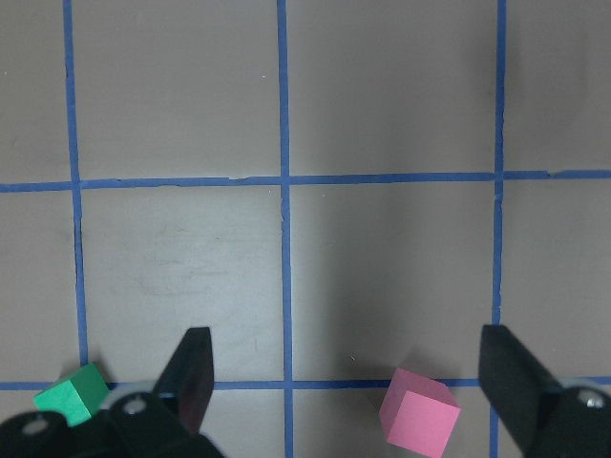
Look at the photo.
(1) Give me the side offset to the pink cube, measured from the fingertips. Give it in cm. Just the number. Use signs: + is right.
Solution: +9.1
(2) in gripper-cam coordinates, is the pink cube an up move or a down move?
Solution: down
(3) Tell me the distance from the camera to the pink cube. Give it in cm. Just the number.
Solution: 46.0
